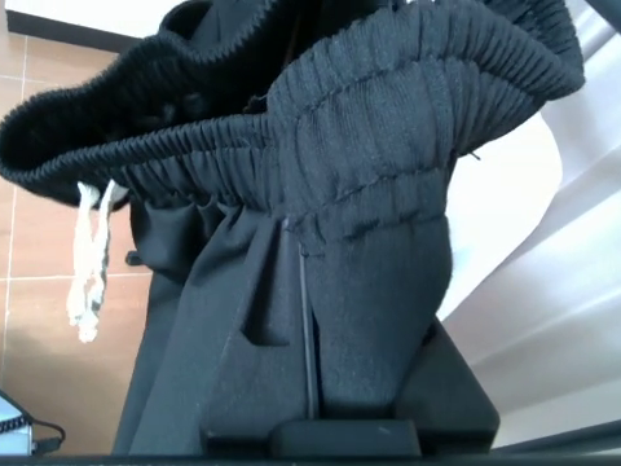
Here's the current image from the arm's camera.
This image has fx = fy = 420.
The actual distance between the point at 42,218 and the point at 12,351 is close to 41.8 cm.
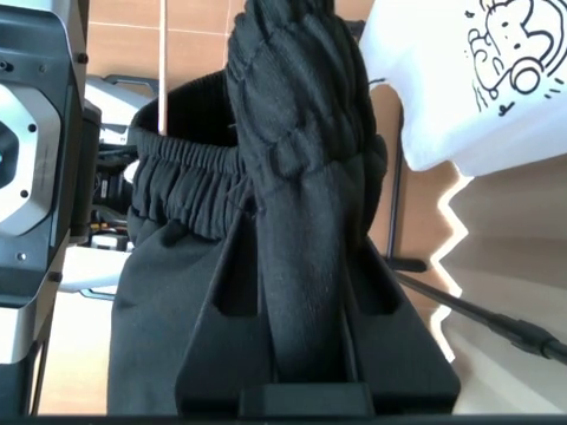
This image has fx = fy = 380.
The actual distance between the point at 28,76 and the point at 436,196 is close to 109.1 cm.
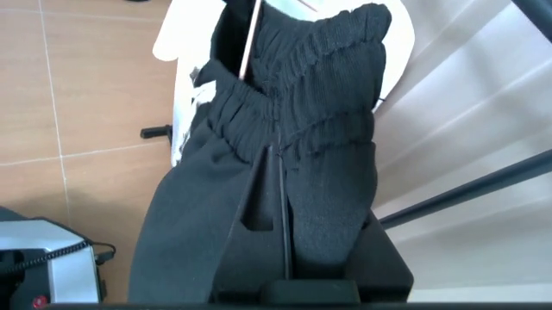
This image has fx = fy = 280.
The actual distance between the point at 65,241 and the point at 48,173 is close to 45.3 cm.
